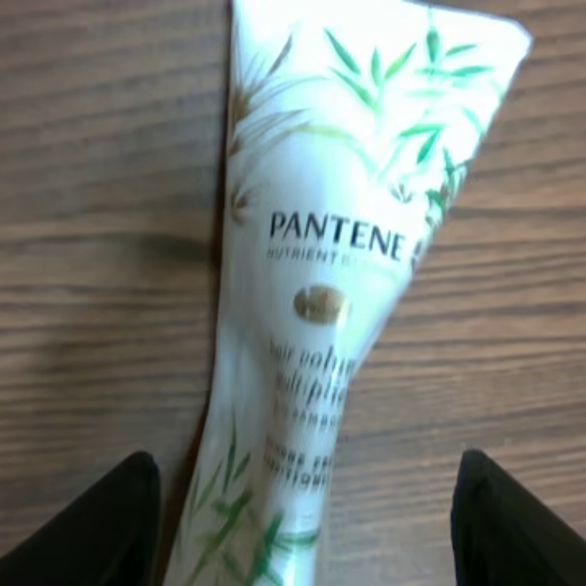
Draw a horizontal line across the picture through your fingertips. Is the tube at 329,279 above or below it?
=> Above
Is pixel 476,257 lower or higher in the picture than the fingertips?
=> Higher
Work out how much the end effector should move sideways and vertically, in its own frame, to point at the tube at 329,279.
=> Right 8 millimeters and up 24 millimeters
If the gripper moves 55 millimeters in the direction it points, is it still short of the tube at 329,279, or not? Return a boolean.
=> False
